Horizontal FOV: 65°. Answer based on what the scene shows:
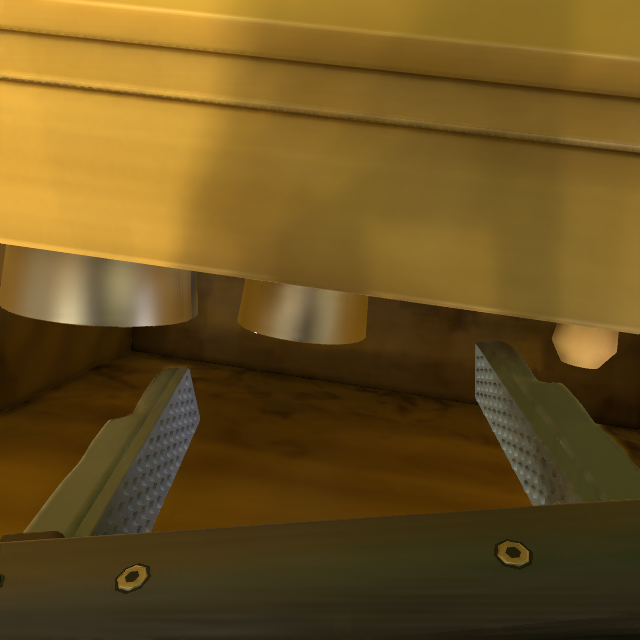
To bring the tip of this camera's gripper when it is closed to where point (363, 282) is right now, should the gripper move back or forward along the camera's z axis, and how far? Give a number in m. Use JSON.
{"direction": "back", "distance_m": 0.034}

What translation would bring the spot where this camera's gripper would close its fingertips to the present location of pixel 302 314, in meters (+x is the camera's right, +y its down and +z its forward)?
(-0.013, -0.023, 0.090)

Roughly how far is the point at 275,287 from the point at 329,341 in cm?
3.9

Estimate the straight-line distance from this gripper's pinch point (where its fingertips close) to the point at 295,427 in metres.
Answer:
0.160

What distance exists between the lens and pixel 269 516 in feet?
0.711

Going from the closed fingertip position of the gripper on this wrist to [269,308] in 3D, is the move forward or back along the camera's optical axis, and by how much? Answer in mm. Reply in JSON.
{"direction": "forward", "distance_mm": 94}

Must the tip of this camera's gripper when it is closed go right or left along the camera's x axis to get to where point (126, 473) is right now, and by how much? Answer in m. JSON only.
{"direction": "left", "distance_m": 0.047}

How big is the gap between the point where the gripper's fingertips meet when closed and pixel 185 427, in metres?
0.048

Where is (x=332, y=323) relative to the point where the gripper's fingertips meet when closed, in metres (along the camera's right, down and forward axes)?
(0.002, -0.018, 0.094)

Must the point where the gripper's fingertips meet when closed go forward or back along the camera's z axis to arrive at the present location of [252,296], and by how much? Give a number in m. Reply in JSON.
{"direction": "forward", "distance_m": 0.102}

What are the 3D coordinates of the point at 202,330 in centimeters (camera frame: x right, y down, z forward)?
(-9.8, 0.9, 41.9)

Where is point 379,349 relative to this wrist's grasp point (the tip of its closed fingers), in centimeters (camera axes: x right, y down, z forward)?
(4.4, 0.4, 24.4)

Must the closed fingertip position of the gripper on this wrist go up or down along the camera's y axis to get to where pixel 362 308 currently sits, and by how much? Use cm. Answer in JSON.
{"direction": "up", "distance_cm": 2.6}

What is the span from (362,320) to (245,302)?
2.52 inches

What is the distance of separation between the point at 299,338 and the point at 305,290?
0.080 ft

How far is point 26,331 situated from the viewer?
0.291 meters

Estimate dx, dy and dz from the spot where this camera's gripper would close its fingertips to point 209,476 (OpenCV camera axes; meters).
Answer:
(-0.058, 0.056, 0.080)

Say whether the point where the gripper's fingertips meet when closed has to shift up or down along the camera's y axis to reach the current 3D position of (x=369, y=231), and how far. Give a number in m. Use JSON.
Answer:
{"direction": "up", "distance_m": 0.042}

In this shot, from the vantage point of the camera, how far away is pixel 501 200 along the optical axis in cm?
12.2

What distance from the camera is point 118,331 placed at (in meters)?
0.403
